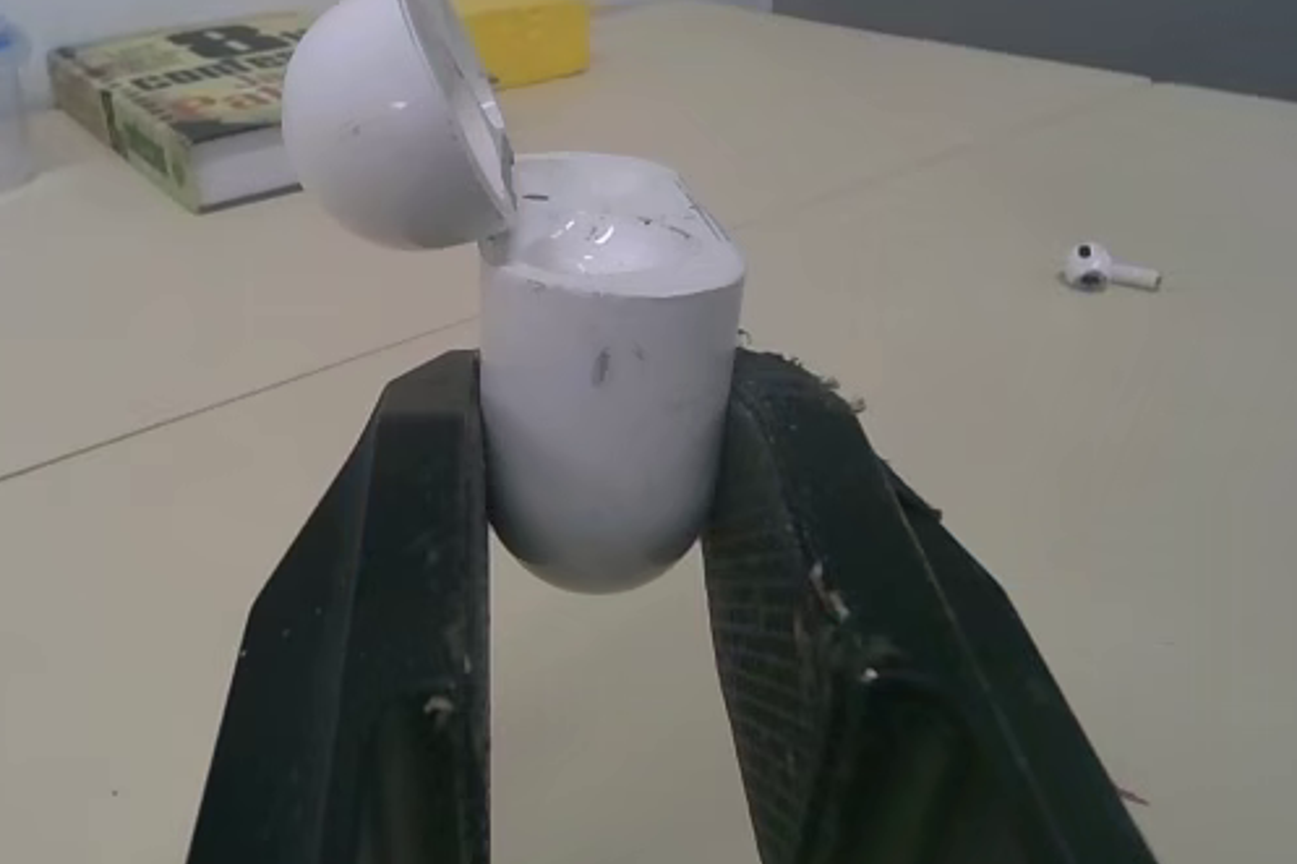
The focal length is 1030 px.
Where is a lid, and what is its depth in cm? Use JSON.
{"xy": [392, 126], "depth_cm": 7.1}
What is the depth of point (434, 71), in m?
0.071
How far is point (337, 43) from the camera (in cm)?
7.3
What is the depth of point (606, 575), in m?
0.081
